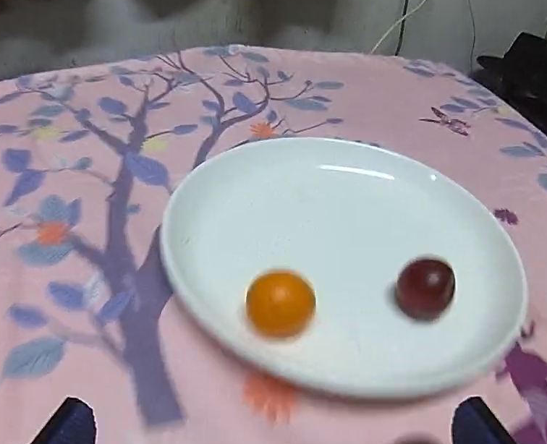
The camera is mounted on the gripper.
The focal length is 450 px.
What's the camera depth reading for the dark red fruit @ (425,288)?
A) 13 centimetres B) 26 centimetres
B) 26 centimetres
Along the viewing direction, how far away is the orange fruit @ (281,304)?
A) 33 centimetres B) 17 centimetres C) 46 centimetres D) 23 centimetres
D) 23 centimetres
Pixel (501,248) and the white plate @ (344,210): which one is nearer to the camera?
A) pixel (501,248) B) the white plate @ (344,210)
A) pixel (501,248)
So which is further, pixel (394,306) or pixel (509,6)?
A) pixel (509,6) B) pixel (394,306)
A) pixel (509,6)
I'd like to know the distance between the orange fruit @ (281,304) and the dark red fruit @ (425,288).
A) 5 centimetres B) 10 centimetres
B) 10 centimetres
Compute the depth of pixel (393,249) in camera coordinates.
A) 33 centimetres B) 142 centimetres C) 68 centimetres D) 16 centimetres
A) 33 centimetres
